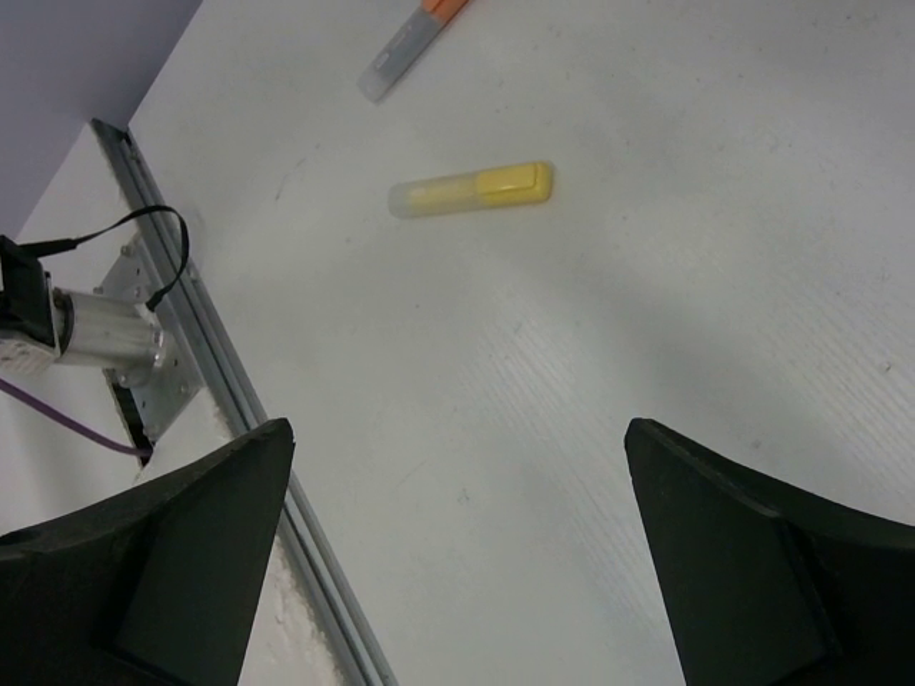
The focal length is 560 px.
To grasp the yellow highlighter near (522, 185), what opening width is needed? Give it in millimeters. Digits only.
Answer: 24
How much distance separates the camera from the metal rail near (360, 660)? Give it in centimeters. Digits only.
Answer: 38
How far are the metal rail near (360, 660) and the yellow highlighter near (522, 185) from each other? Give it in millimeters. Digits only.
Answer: 329
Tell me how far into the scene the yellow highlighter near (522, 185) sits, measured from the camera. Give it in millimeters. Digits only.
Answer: 334
